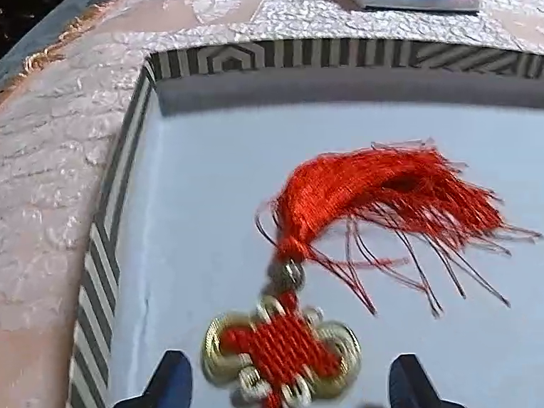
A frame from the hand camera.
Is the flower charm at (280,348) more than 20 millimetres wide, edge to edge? Yes.
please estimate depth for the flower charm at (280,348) Around 136 millimetres.
